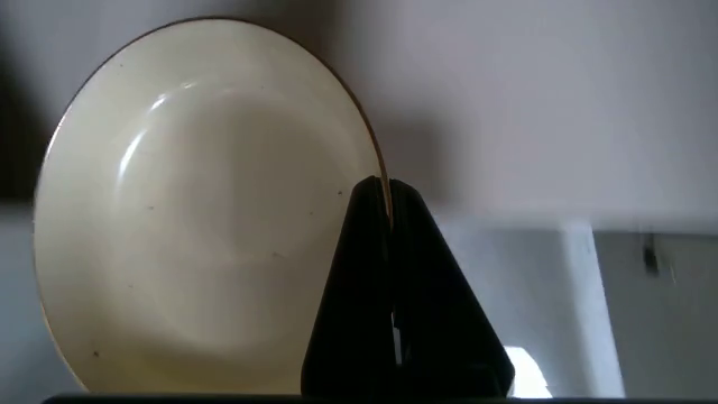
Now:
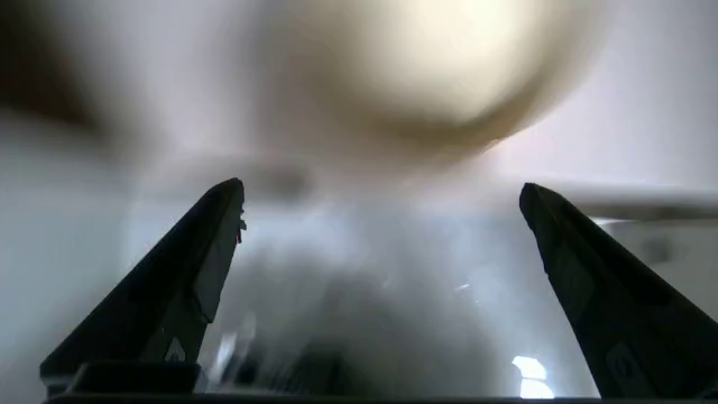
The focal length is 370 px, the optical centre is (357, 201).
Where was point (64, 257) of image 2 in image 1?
[35, 282]
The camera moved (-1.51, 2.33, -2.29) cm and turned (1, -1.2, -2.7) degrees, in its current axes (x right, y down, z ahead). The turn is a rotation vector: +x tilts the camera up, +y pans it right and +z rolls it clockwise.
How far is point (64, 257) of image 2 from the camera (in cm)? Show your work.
In image 1: (35, 282)
Lens distortion: small
Corrected for the turn = (35, 282) rotated by (-1, 1.2, 2.7) degrees = (44, 272)
Shift in x = 44 - 64 = -20 px
Pixels from centre = 44 - 357 = -313 px
Depth = (focal length * move right - pixels from centre * move ahead) / shift = (370 * (-1.51) - (-313) * (-2.29)) / (-20) = (-558.7 - 716.77) / (-20) = -1275.47 / (-20) = 63.8 cm
